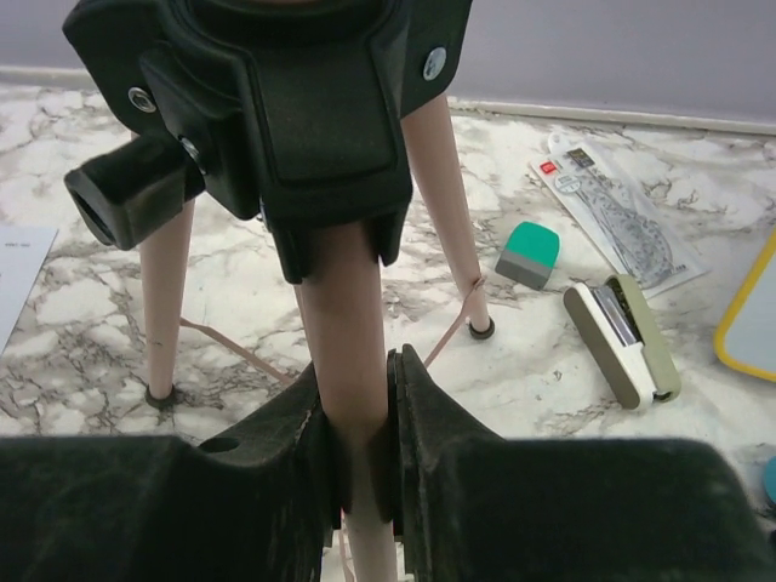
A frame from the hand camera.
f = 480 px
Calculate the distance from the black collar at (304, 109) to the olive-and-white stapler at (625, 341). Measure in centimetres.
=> 35.7 centimetres
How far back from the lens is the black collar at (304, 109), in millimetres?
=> 54 millimetres
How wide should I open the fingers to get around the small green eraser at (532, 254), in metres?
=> 0.043 metres
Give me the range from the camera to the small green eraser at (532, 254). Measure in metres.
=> 0.394 metres
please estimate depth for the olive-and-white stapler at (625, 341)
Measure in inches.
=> 13.9 inches
